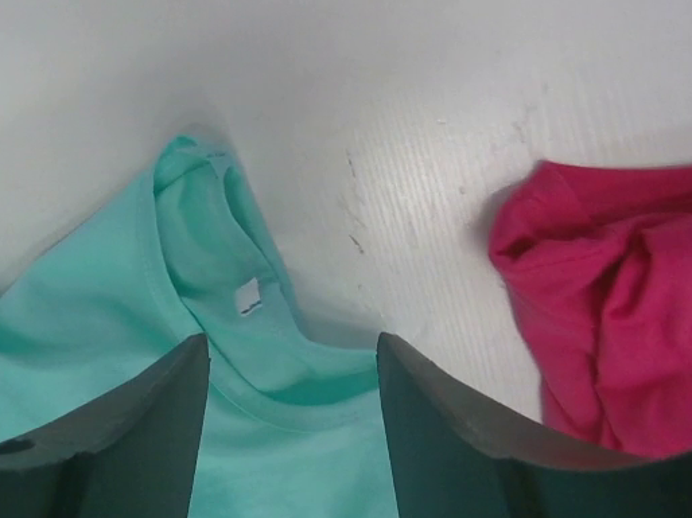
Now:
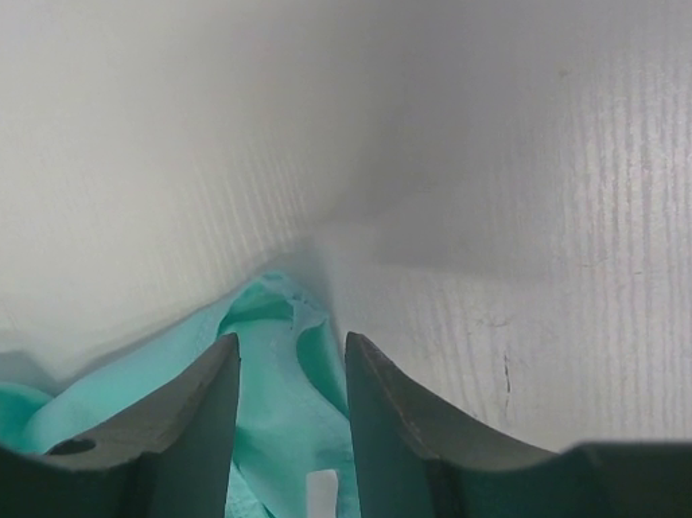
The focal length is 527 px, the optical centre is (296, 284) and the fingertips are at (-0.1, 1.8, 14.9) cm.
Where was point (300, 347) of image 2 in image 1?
[226, 190]
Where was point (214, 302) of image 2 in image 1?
[143, 166]
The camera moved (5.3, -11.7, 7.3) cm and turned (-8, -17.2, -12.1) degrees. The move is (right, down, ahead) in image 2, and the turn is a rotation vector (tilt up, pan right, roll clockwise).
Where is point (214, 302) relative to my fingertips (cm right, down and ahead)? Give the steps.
In image 1: (143, 166)
Lens distortion: small
With the camera's turn undone = (143, 166) rotated by (8, 17.2, 12.1) degrees = (337, 78)
Shift in y = 78 - 302 = -224 px
Pixels from centre = 78 - 284 = -206 px
Depth = (focal length · move down - pixels from centre · move ahead) / shift = (527 · (-11.7) - (-206) · 7.3) / (-224) = (-6165.9 - (-1503.8)) / (-224) = -4662.1 / (-224) = 20.8 cm
Right of the camera = (x - centre x) · depth / focal length = (214 - 296) · 20.8 / 527 = -3.2 cm
Down from the camera = (y - centre y) · depth / focal length = (302 - 284) · 20.8 / 527 = 0.7 cm
Offset = (right, down, depth) - fingertips = (-3.2, 0.7, 20.8) - (-0.1, 1.8, 14.9) = (-3.1, -1.1, 5.9) cm
Would closing now pinch that exact spot? no
